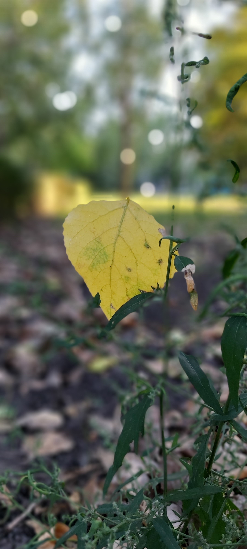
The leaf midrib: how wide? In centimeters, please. ~0.1 cm
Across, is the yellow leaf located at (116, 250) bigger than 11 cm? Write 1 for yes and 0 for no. 0
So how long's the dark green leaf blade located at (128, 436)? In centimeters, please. ~5.5 cm
